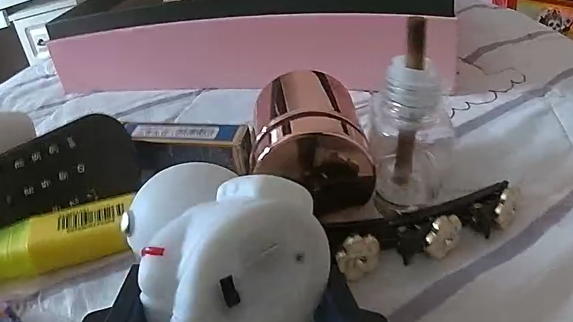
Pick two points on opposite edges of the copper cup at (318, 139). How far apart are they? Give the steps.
True span ~ 3.9 cm
Edge pixels: (252, 156), (362, 129)
Apparent span = sqrt((362 - 252)**2 + (156 - 129)**2) = 113 px
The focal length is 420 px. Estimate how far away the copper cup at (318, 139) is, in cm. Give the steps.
Depth = focal length * true span / apparent span = 420 * 3.9 / 113 = 14.5 cm
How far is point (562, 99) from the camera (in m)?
0.183
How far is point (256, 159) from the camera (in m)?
0.141
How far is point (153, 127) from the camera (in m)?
0.198
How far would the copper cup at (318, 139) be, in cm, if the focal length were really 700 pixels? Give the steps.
Depth = focal length * true span / apparent span = 700 * 3.9 / 113 = 24.2 cm
